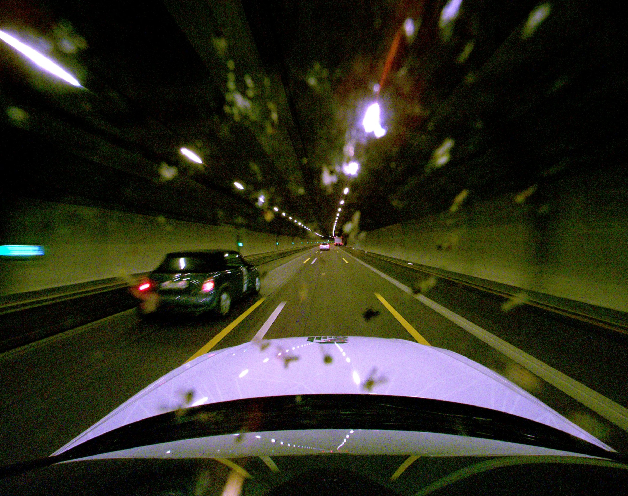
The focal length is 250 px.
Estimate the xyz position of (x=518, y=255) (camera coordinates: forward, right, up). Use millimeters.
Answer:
(7698, 6464, -242)

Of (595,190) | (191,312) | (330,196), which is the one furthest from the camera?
(330,196)

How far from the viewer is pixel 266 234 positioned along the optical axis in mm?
39511

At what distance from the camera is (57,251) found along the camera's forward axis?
372 inches

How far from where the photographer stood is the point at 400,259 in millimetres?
19570

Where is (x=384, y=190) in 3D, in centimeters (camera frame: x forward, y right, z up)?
(1734, 498, 395)

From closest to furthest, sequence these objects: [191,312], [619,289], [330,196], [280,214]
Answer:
[191,312], [619,289], [330,196], [280,214]

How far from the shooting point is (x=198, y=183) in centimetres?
1417

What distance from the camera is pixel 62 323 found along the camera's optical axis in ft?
15.4

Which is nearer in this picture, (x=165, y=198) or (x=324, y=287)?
(x=324, y=287)

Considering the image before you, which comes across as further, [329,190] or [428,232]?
[329,190]

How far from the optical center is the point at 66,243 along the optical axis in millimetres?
9773

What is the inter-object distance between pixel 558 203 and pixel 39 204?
15.7 meters

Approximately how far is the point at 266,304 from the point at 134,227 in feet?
34.3

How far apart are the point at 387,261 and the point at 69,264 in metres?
17.2

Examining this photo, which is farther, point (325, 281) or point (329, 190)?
point (329, 190)

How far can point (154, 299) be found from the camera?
3.79m

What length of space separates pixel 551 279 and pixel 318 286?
6560 mm

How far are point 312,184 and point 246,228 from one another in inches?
598

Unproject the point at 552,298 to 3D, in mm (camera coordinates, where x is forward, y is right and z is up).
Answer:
(5818, 5702, -1199)

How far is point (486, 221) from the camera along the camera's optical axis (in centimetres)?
934

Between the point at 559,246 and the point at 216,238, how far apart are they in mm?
21871

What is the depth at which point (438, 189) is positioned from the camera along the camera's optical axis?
1206cm
